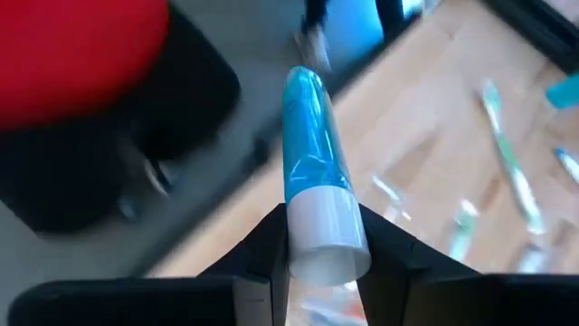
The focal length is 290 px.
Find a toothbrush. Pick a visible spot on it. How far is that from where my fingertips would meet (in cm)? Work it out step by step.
Where the fingertips would meet: pixel (322, 211), depth ≈ 10.9 cm
Toothbrush: pixel (491, 99), depth ≈ 39.7 cm
Ahead = object depth − fingertip depth = 39.7 − 10.9 = 28.8 cm
Right of the fingertips ≈ 26.1 cm
Down from the fingertips ≈ -10.4 cm
Straight-line distance = √(ahead² + right² + down²) = √(28.8² + 26.1² + (-10.4)²) = 40.2 cm
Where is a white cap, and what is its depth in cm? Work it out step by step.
Pixel: (330, 259)
Opposite edges: (326, 185), (331, 285)
Size in the image = √((331 − 326)² + (285 − 185)²) = 100 px
Actual size ≈ 2.7 cm
Depth = focal length × actual size / size in the image = 290 × 2.7 / 100 = 7.8 cm
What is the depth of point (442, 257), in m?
0.064
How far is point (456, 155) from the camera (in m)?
0.369
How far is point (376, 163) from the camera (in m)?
0.346
